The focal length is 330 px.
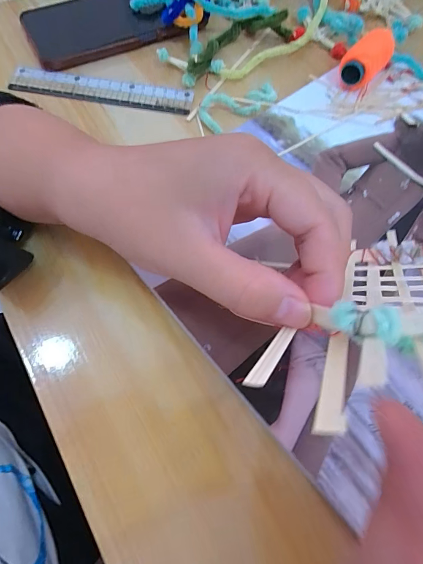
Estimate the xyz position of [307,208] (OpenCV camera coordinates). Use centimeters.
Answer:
(3.6, -2.8, 12.4)

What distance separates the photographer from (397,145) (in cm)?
27.3

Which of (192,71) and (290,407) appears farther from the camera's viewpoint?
(192,71)

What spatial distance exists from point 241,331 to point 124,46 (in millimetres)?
289

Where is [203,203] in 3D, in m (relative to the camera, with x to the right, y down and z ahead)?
(-0.003, -0.031, 0.130)

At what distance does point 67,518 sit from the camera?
26.9 centimetres

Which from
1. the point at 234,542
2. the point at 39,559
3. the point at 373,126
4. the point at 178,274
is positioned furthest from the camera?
the point at 373,126

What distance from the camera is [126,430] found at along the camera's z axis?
19.1cm

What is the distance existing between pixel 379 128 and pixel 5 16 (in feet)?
1.221

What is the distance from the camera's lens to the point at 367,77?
28.5 cm

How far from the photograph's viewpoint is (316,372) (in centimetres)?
20.2

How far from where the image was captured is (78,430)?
0.618ft

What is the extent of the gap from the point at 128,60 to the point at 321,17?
196 mm

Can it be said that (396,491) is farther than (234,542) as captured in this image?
No

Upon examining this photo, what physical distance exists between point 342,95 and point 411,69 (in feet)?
0.242

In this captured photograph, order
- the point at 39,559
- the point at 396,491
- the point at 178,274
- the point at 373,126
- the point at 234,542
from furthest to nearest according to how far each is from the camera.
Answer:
the point at 373,126 → the point at 39,559 → the point at 234,542 → the point at 178,274 → the point at 396,491

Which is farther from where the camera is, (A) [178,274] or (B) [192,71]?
(B) [192,71]

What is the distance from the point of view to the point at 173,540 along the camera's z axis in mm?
174

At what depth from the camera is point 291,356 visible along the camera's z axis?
0.666 feet

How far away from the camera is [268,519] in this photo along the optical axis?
17.7cm

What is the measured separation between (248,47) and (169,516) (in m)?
0.386

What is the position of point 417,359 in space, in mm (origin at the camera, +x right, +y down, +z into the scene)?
(128, 48, 204)

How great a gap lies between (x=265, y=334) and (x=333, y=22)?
12.90 inches
